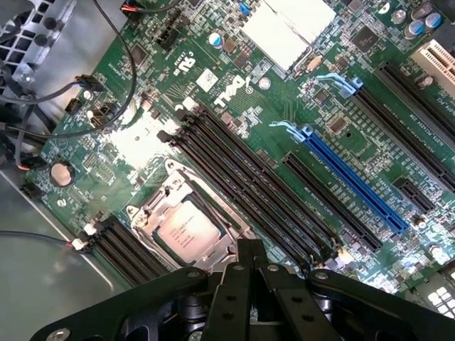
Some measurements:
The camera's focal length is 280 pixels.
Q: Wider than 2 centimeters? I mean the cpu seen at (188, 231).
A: yes
